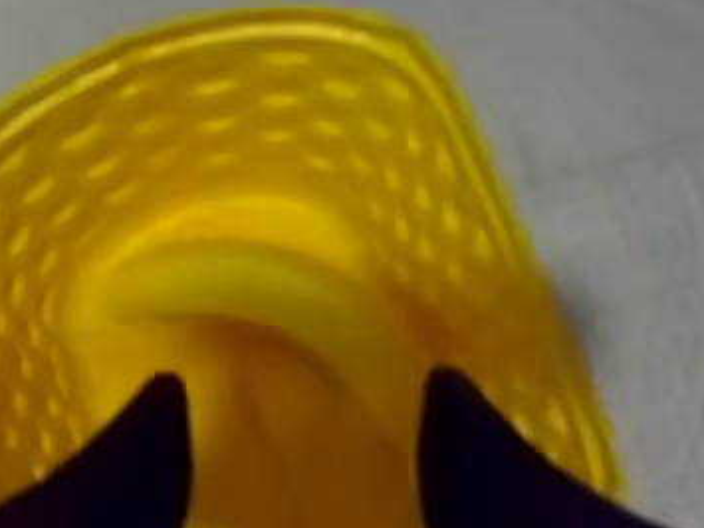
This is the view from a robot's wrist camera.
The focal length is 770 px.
1. Distance of the banana at (242, 286) from the lens?
It's about 31.2 cm away.
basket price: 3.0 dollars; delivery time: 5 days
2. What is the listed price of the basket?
3.0 dollars
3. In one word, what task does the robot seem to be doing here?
Pick-and-place
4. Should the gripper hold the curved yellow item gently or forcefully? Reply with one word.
Gently
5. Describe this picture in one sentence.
A blurry close-up looks down into a yellow basket with a banana-shaped yellow object inside, and two dark gripper fingers reach in from the bottom edge.
